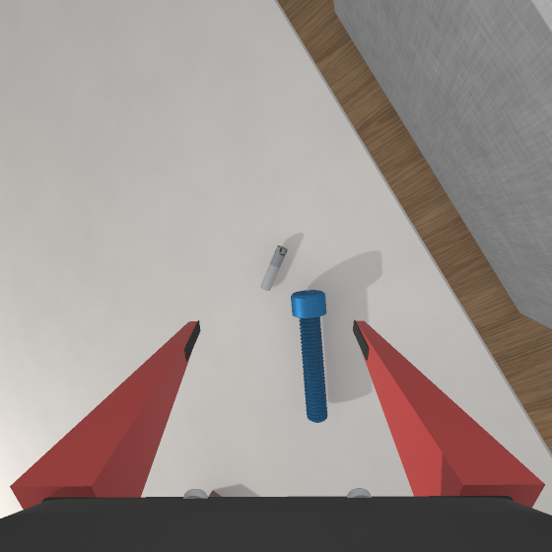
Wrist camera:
Distance of the surface at [379, 292] from camera < 40 centimetres?
Yes
Estimate the real-world distance between the bolt at [311, 350] and the battery at [273, 267]. (in cm)
~8.3 centimetres
How far away from the viewer does the battery at [273, 267] sit? (in cm)
~26.3 centimetres
Please tell me the depth of the surface at [516, 17] as seen from the camera. (in cm)
~27.4 centimetres
In the actual world, the surface at [498, 35] is how far from the surface at [460, 296]? (in cm)
~61.4 centimetres
